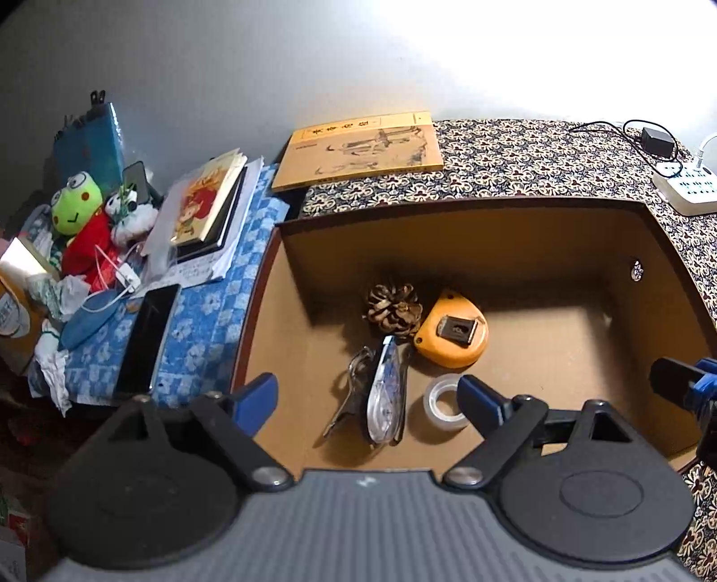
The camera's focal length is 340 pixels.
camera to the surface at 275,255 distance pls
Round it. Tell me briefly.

Somewhere near 0.24 m.

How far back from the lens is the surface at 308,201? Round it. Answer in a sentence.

It's 0.44 m away.

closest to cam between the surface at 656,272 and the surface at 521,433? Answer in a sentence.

The surface at 521,433 is closer.

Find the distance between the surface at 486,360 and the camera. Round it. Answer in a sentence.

It's roughly 0.27 m from the lens.

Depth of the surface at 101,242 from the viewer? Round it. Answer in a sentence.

That's 0.43 m.

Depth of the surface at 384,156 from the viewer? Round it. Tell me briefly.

Close to 0.45 m.

